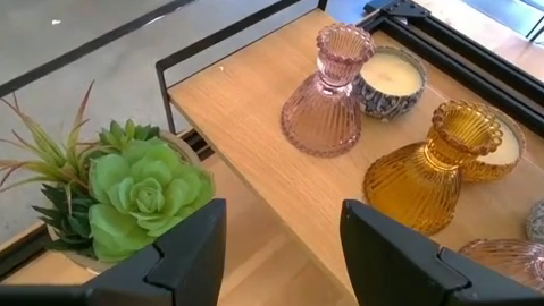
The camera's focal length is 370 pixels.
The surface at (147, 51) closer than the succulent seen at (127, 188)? No
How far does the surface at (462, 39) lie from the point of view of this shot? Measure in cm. 61.0cm
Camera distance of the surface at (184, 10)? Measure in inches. 77.6in
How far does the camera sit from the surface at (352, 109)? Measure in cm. 29.2cm
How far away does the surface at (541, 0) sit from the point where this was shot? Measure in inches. 86.8in
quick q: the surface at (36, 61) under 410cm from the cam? Yes
